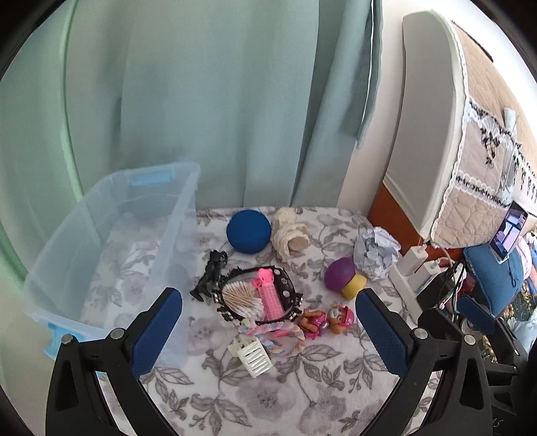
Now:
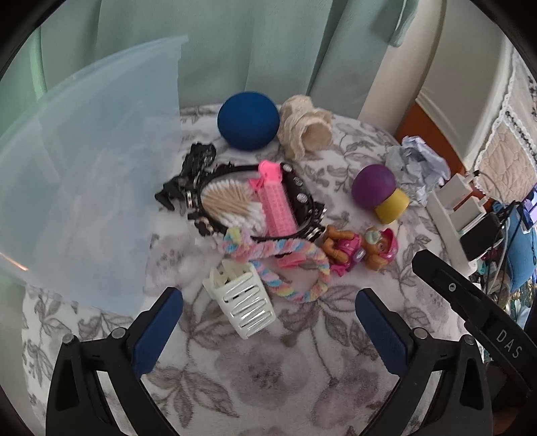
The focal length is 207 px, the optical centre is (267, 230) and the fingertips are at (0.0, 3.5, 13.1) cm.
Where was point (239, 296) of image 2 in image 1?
[249, 354]
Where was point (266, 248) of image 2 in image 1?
[264, 328]
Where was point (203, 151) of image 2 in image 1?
[219, 260]
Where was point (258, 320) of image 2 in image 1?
[261, 366]
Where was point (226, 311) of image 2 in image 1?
[244, 362]
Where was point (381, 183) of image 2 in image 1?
[341, 274]
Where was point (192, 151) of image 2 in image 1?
[211, 258]
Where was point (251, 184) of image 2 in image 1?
[254, 283]
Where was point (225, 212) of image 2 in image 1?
[238, 305]
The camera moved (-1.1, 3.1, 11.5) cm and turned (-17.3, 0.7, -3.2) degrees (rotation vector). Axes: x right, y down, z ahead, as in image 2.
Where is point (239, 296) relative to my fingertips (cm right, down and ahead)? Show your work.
In image 1: (249, 354)
Lens distortion: too large to triangulate
Depth by eye ≈ 12.2 cm
Right of the camera ≈ -1.7 cm
Down from the camera ≈ 4.1 cm
From the fingertips = (right, down, depth) - fingertips = (-1.7, 4.1, 12.2) - (0.0, 3.5, 13.1) = (-1.7, 0.6, -0.9) cm
Between the fingers? yes
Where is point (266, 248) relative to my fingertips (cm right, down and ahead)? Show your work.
In image 1: (264, 328)
Lens distortion: too large to triangulate
Depth by eye ≈ 13.6 cm
Right of the camera = (x - centre x) × depth / focal length = (266 - 267) × 13.6 / 207 = -0.1 cm
Down from the camera = (y - centre y) × depth / focal length = (248 - 230) × 13.6 / 207 = 1.2 cm
From the fingertips = (right, down, depth) - fingertips = (-0.1, 1.2, 13.6) - (0.0, 3.5, 13.1) = (-0.1, -2.3, 0.5) cm
Between the fingers? no
